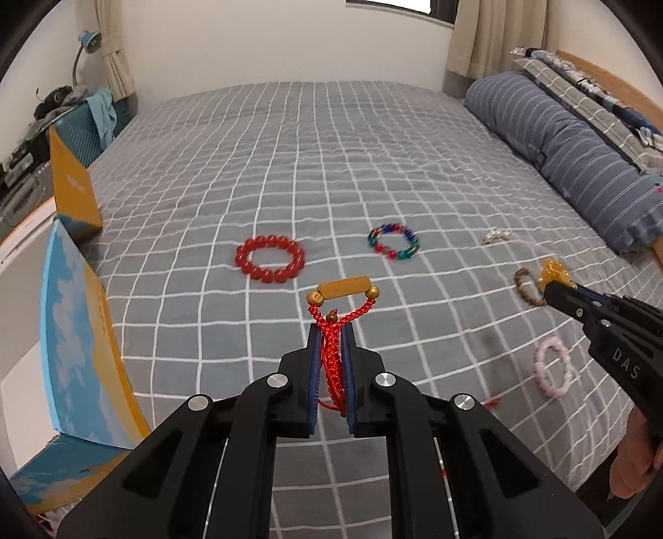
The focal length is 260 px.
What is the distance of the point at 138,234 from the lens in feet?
0.997

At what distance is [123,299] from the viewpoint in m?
0.223

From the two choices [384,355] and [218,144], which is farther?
[218,144]

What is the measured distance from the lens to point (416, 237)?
30.4 centimetres

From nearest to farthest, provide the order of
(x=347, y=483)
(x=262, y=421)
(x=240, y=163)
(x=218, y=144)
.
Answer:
(x=262, y=421)
(x=347, y=483)
(x=240, y=163)
(x=218, y=144)

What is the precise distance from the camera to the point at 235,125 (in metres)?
0.622

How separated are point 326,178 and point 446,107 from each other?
30.98 inches

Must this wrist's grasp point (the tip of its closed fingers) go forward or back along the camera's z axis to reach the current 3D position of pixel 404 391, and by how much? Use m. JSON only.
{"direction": "back", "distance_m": 0.058}

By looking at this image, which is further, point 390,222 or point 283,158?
point 283,158

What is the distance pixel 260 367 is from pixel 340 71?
112.3 cm

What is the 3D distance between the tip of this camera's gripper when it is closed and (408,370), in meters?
0.107

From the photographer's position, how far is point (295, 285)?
25.3cm

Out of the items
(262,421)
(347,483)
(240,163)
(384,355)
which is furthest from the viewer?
(240,163)

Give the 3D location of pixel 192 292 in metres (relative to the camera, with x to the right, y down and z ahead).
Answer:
(-0.144, 0.020, 0.238)

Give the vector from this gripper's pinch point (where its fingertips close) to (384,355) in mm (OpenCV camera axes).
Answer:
(47, 36, 76)

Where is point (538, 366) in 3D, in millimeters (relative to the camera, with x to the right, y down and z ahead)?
(222, 100, 190)

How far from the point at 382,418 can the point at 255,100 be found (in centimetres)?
95.4

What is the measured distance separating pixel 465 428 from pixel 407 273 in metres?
0.218

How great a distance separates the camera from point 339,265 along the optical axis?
10.66 inches

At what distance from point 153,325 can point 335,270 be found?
0.659ft

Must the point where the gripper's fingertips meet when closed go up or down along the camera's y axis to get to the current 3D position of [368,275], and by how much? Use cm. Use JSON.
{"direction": "up", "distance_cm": 3.2}

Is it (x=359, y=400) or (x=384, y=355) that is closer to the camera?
(x=359, y=400)

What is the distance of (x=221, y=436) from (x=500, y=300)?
29.3 centimetres

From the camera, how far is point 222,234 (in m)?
0.299

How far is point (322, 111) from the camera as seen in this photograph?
2.246 ft

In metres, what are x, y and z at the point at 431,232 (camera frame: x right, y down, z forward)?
(0.135, -0.053, 0.317)

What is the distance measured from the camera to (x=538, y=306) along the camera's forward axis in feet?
0.784
